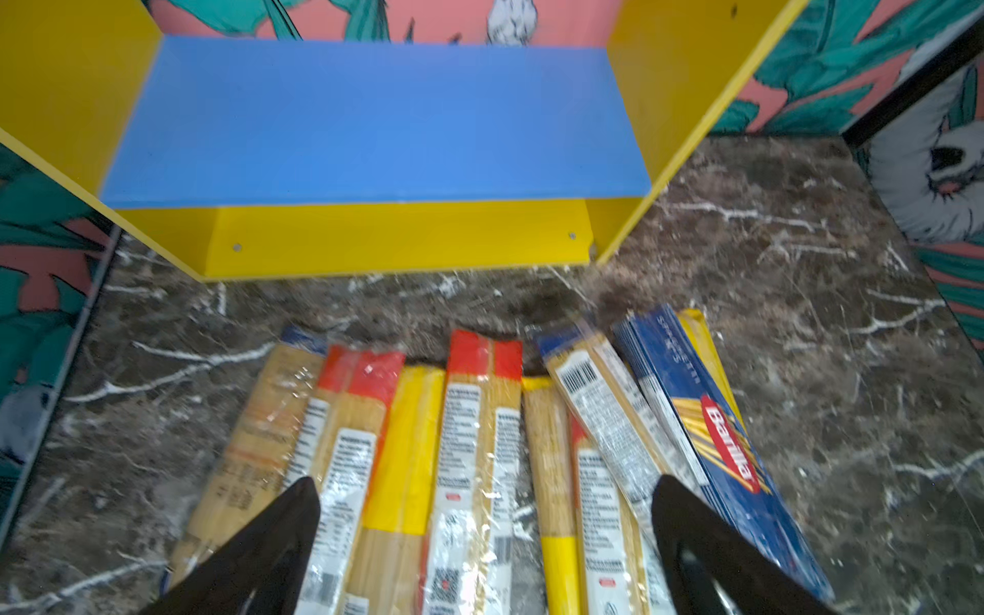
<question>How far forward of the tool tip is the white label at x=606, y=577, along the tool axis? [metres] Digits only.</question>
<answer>0.096</answer>
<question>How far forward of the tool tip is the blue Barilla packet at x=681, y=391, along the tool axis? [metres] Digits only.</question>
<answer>0.201</answer>
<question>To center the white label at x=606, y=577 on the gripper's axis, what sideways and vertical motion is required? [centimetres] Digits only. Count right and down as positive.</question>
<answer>(10.4, 23.8)</answer>
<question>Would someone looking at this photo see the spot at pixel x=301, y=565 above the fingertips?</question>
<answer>no</answer>
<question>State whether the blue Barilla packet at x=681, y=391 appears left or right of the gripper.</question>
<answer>right</answer>
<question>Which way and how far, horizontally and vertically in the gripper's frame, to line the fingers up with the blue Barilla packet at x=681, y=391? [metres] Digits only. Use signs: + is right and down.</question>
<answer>(0.196, 0.142)</answer>
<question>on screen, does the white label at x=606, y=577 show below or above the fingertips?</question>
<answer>below</answer>
